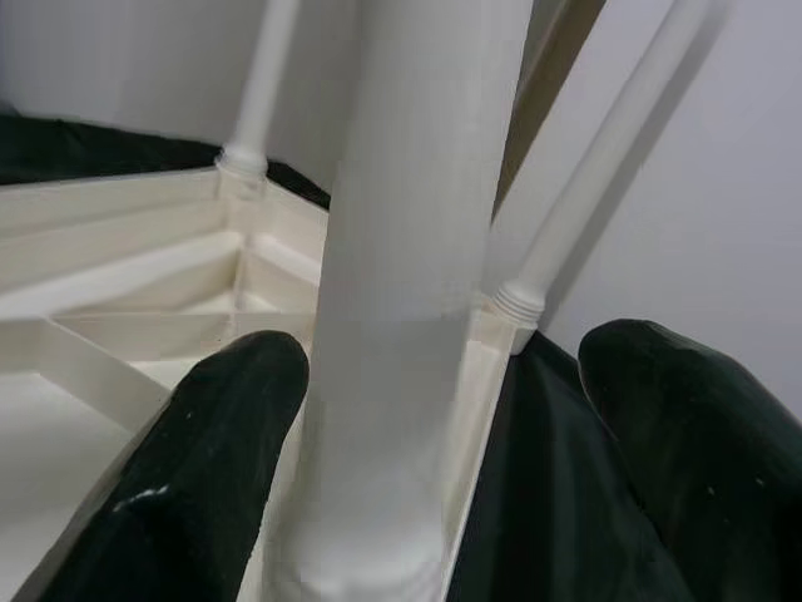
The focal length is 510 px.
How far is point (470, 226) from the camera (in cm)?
10.0
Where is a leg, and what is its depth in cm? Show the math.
Position in the image: (401, 315)
Endpoints: (321, 288), (472, 311)
Apparent size = √((472 - 321)² + (311 - 288)²) = 153 px
Physical size ≈ 3.2 cm
Distance = focal length × physical size / apparent size = 510 × 3.2 / 153 = 10.7 cm
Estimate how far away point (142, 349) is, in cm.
28.8
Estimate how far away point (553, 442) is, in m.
0.408
